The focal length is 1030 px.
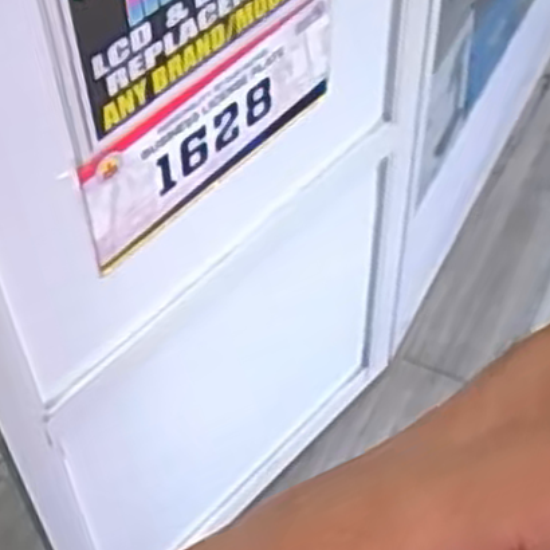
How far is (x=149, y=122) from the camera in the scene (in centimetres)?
82.7

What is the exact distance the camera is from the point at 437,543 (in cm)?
15.5

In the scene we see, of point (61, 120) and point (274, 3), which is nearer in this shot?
point (61, 120)

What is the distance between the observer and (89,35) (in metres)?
0.720

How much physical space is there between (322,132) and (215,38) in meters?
0.280

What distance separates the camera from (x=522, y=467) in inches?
6.16

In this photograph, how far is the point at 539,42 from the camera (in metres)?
1.978

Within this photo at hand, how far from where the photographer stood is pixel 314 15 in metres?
0.928

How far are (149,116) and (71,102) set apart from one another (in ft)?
0.285

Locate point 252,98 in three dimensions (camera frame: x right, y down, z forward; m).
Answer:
(-0.020, -0.158, 0.924)

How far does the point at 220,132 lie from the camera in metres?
0.913

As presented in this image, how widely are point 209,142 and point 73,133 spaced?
175mm

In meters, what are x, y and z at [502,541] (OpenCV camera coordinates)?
(0.032, 0.038, 0.153)

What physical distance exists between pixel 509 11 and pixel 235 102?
784 millimetres

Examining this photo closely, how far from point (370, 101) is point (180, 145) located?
0.293 meters

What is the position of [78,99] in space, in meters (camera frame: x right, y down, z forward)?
(-0.145, -0.130, 0.753)

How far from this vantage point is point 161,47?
785 millimetres

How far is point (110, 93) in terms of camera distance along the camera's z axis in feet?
2.532

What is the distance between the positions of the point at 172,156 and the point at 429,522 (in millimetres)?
742
